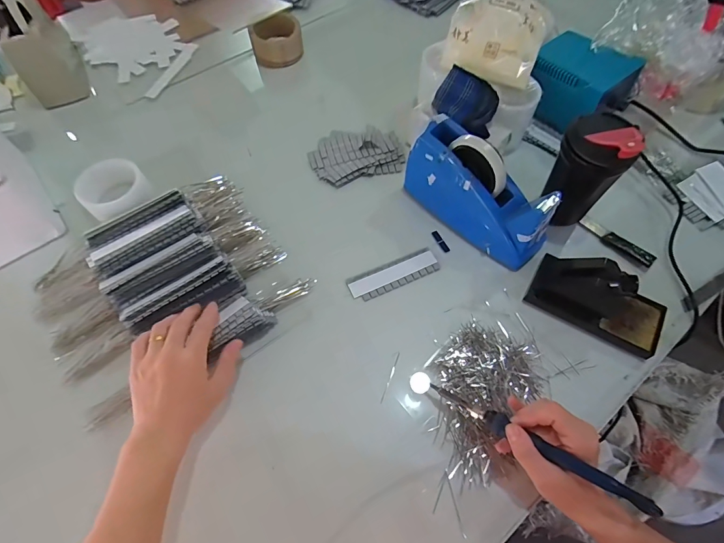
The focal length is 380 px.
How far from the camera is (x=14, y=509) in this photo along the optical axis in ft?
2.110

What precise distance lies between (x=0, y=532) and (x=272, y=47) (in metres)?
0.948

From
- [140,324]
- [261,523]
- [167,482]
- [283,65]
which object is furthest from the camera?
[283,65]

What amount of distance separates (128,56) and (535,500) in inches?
38.95

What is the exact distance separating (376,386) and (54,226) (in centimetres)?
50.6

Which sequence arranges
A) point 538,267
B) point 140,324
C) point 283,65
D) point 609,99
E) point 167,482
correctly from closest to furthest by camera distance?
1. point 167,482
2. point 140,324
3. point 538,267
4. point 609,99
5. point 283,65

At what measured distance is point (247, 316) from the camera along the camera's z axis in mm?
454

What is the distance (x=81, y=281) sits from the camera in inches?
19.21

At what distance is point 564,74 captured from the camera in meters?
0.588

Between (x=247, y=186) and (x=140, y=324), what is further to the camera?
(x=247, y=186)

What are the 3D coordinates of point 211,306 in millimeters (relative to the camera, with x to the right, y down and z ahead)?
(-175, 42, 445)

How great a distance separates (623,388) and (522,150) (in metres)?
0.392

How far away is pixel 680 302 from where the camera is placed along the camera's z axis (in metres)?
0.490

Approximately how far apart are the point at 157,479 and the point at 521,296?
1.478 ft

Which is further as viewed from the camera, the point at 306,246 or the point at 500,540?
the point at 306,246

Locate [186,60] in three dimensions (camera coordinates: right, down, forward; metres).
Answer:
(-0.331, -0.395, 0.755)

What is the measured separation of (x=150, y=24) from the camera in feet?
2.700

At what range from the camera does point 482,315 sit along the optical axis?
0.478 m

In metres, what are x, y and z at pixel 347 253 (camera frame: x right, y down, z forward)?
(-0.020, -0.023, 0.534)

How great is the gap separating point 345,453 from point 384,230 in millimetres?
306

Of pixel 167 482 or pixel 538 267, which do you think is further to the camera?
pixel 538 267

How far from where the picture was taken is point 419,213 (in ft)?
1.869

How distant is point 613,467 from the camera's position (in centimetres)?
69.7
